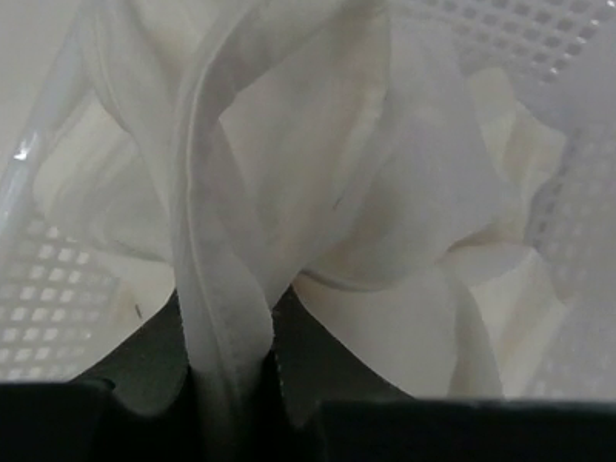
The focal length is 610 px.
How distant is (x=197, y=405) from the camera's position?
0.065 m

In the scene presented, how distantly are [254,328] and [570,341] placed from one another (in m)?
0.222

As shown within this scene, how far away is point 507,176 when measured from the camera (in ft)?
1.021

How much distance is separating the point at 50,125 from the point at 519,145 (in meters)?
0.228

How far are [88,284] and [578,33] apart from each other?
27.0 centimetres

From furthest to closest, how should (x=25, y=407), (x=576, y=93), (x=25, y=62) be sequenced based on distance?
1. (x=25, y=62)
2. (x=576, y=93)
3. (x=25, y=407)

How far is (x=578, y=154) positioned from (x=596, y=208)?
0.143 feet

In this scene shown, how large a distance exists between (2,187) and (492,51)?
251 millimetres

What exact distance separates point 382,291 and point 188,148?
0.104 metres

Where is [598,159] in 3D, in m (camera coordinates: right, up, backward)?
(0.140, 0.035, -0.301)

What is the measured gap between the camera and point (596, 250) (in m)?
0.280

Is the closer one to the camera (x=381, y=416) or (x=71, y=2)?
(x=381, y=416)

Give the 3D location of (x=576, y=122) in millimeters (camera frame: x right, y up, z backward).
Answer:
(142, 58, -328)

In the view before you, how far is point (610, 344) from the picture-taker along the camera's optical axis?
25.0 centimetres

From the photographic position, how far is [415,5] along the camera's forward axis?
1.011 ft

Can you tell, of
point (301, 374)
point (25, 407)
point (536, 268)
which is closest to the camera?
point (25, 407)

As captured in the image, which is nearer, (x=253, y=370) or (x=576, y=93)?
(x=253, y=370)

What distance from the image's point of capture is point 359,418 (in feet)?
0.112

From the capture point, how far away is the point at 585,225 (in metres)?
0.295

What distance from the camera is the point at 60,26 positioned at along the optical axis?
35.7cm

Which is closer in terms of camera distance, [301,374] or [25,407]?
[25,407]

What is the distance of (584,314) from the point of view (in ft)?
0.897

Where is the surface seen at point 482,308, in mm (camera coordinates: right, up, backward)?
(76, -34, -276)
